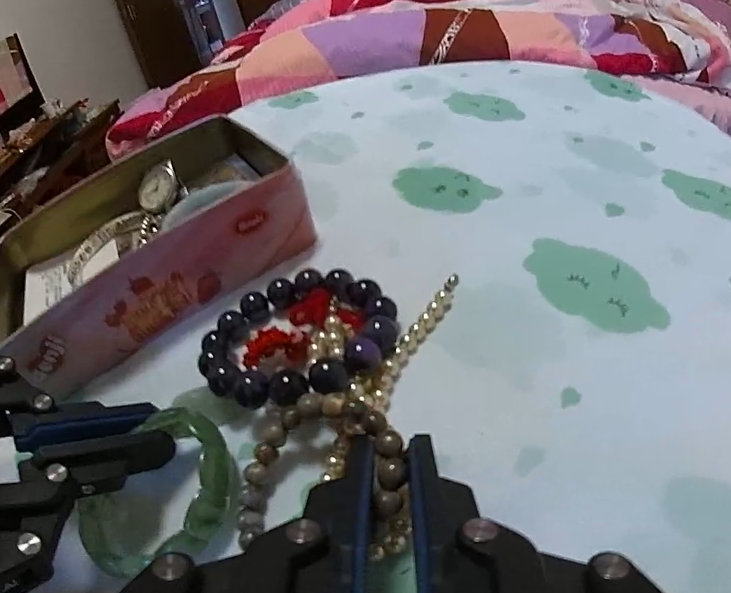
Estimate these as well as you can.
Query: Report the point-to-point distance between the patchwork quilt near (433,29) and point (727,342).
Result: about 85.6 cm
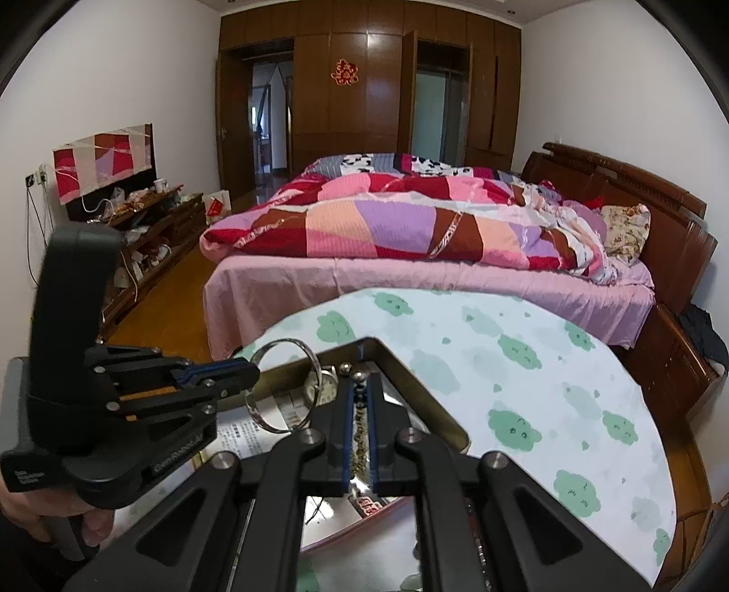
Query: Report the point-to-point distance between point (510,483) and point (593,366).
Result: about 38.1 cm
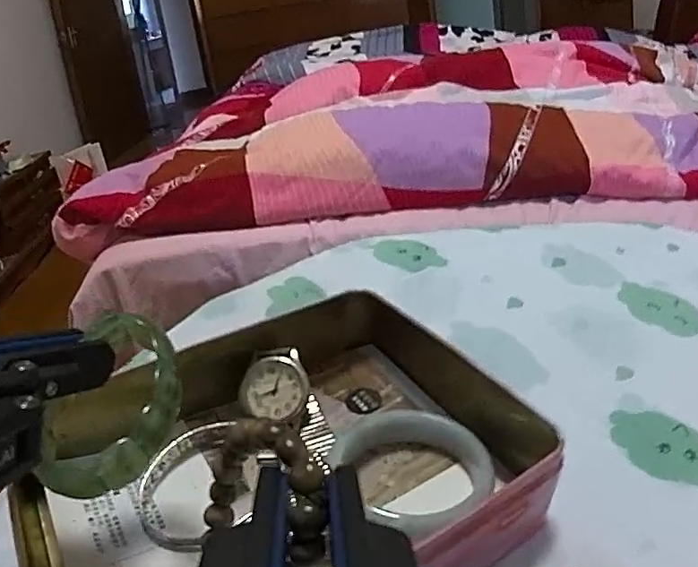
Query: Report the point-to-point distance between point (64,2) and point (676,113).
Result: about 338.6 cm
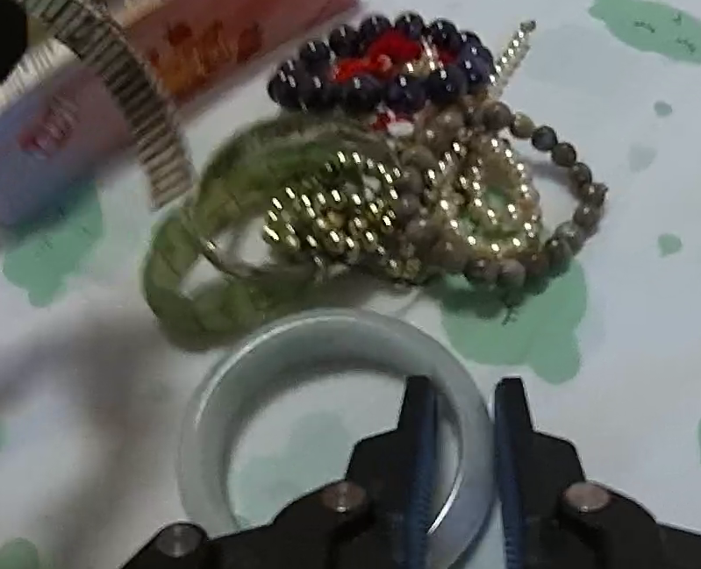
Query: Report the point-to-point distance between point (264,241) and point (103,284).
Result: about 5.9 cm
